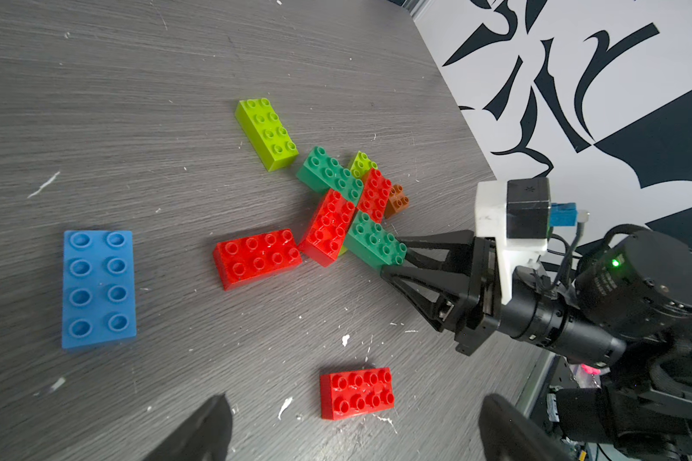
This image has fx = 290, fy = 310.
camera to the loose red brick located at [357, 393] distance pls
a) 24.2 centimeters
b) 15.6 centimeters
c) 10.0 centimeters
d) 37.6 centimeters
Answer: a
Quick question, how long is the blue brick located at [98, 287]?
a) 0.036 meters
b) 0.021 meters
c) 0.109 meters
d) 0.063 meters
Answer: d
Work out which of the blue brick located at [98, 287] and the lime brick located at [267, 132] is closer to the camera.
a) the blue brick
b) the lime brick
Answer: a
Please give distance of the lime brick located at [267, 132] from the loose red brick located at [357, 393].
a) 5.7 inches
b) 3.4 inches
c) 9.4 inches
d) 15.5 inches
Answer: c
